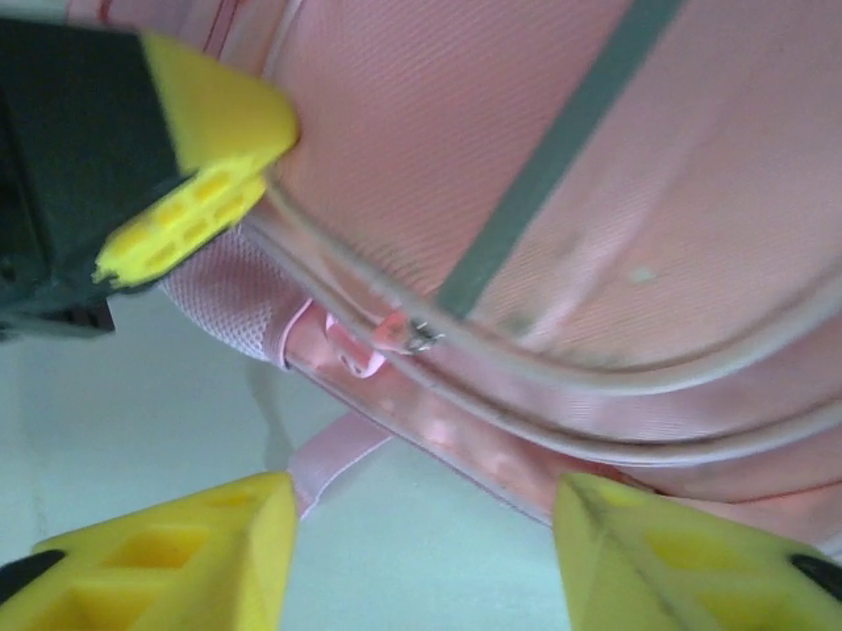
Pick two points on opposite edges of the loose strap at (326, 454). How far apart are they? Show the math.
Physical span ≈ 2.5 cm
Endpoints: (311, 439), (343, 472)
Apparent span = √((343 − 311)² + (472 − 439)²) = 46 px
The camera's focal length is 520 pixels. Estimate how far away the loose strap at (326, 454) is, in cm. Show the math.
Distance = focal length × physical span ÷ apparent span = 520 × 2.5 ÷ 46 = 28.3 cm
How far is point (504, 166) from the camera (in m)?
0.131
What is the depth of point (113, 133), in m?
0.117
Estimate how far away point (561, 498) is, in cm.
9.1
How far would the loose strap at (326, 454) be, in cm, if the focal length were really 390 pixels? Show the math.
Distance = focal length × physical span ÷ apparent span = 390 × 2.5 ÷ 46 = 21.2 cm
